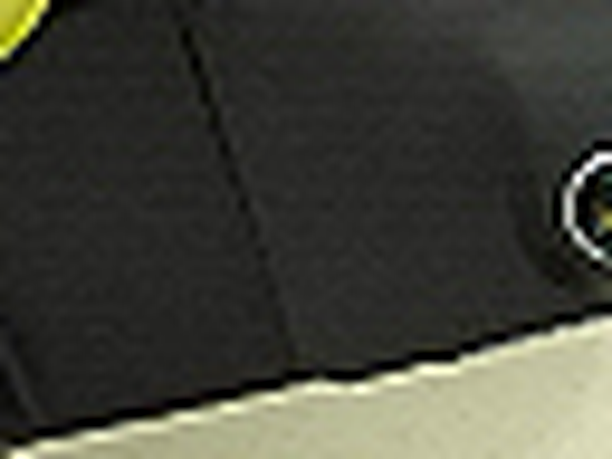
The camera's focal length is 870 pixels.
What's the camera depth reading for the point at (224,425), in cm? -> 77.9 cm from the camera.
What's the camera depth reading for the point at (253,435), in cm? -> Around 78.0 cm.
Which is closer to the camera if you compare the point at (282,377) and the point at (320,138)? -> The point at (320,138) is closer to the camera.
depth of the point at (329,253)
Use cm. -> It's about 43.9 cm away.
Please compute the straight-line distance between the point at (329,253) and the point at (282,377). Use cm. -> Straight line: 10.2 cm.
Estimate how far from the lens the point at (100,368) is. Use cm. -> It's roughly 51.8 cm from the lens.
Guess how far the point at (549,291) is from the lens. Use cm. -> The point at (549,291) sits about 43.6 cm away.
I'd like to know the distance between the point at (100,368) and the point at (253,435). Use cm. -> Around 29.0 cm.
